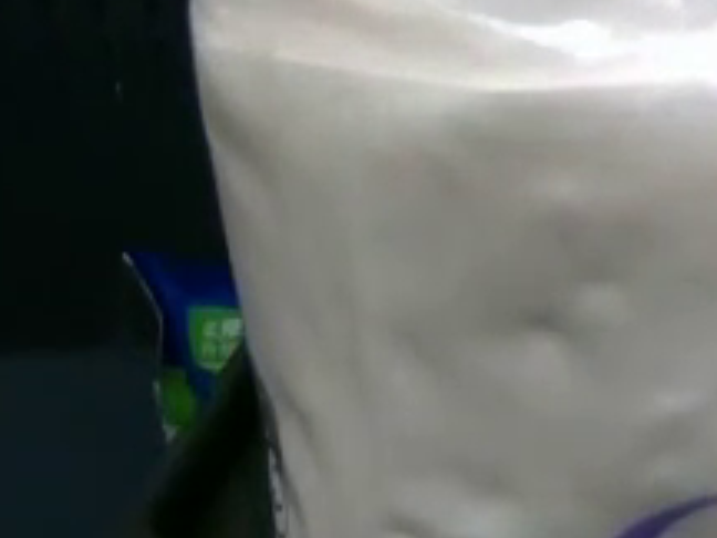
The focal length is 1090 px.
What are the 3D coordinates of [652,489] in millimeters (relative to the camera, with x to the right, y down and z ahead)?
(18, 13, 64)

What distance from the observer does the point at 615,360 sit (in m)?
0.062

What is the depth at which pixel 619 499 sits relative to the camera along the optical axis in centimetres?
6.5

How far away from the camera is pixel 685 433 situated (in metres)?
0.062

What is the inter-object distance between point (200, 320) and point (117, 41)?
0.252m

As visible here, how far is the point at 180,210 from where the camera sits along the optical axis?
22.43 inches

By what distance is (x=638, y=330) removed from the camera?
6.0 centimetres

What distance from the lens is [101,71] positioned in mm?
578

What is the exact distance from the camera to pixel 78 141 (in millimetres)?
585

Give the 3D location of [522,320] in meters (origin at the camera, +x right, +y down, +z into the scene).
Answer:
(0.009, 0.003, 0.062)

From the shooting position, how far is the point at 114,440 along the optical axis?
17.95 inches

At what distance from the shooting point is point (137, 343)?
1.653 ft

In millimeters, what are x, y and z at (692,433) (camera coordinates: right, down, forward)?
(20, 10, 62)
